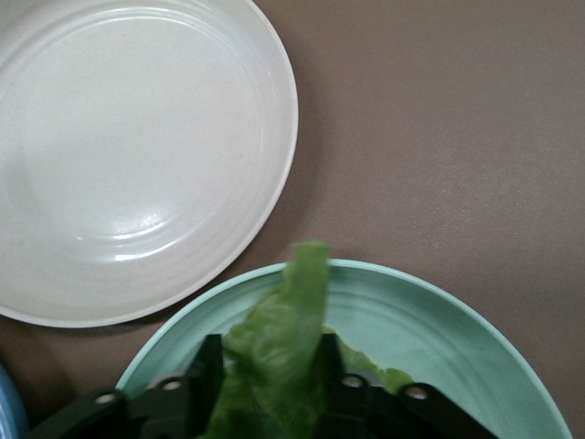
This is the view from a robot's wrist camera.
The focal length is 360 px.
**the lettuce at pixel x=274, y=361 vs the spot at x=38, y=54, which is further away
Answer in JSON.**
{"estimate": "spot at x=38, y=54"}

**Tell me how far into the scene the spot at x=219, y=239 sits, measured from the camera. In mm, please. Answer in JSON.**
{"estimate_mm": 173}

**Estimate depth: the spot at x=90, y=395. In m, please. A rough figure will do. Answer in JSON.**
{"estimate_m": 0.11}

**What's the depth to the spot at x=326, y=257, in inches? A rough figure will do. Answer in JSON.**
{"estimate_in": 6}

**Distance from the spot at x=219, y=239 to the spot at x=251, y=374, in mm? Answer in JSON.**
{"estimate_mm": 64}

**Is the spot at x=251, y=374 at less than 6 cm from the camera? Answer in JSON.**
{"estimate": false}

